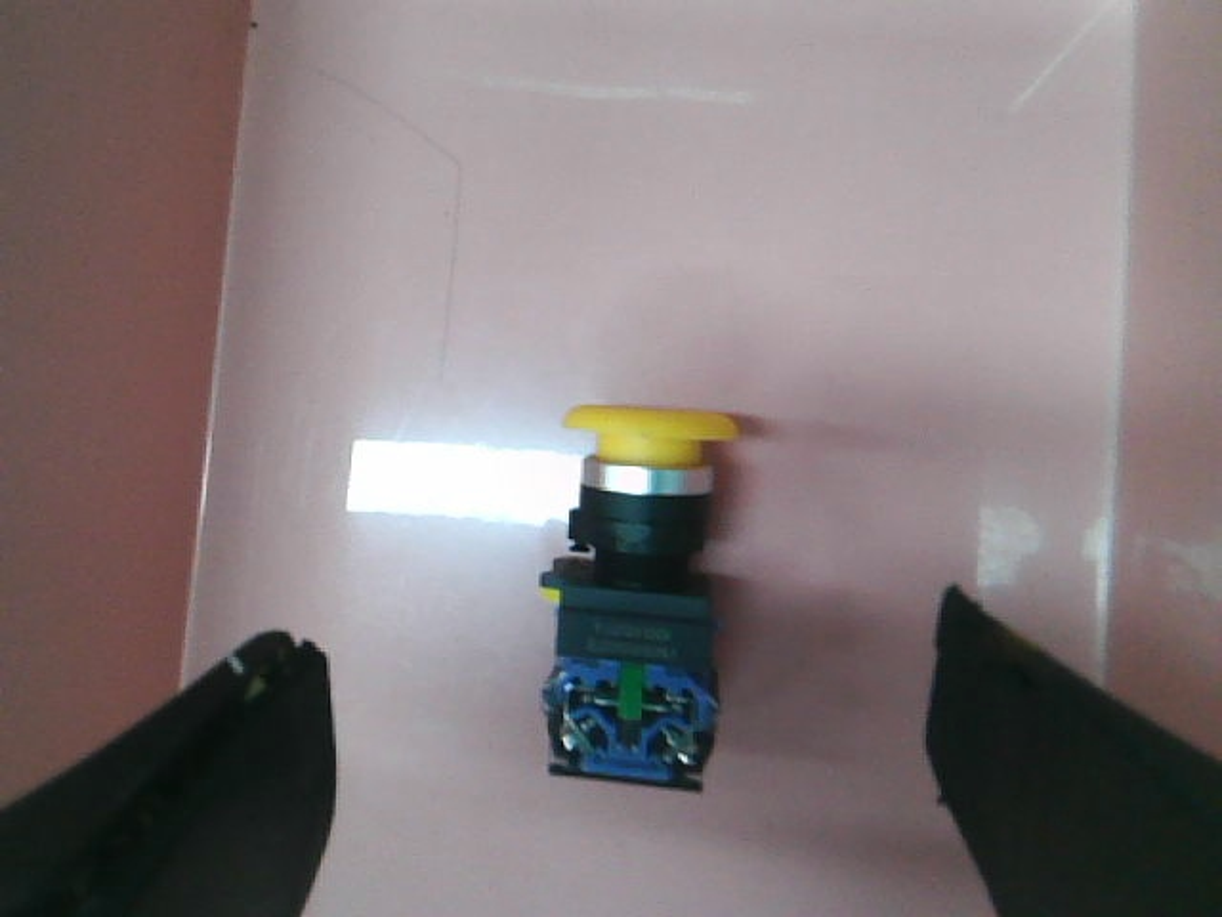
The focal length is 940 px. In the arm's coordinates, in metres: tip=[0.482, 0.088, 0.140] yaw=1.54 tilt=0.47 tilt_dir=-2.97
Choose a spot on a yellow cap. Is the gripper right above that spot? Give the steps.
Yellow cap: at (655, 438)
Where the gripper would land: (663, 630)
Gap right in the image ≈ 0.000 m
Gap up in the image ≈ 0.039 m
Image right, in the arm's axes = (cos(yaw), sin(yaw)) = (cos(1.54), sin(1.54)) = (0.031, 1.000)
Image up, in the arm's axes = (-sin(yaw), cos(yaw)) = (-1.000, 0.031)
Move = gap right × image right + gap up × image up = 0.000 × (0.031, 1.000) + 0.039 × (-1.000, 0.031) = (-0.039, 0.001) m
Goal = tip + move = (0.482, 0.088) + (-0.039, 0.001) = (0.443, 0.089) m
Distance to move = √((-0.039)² + 0.001²) = 0.039 m
Lined up (within 0.02 m)? 0.039 ≥ 0.02, so no
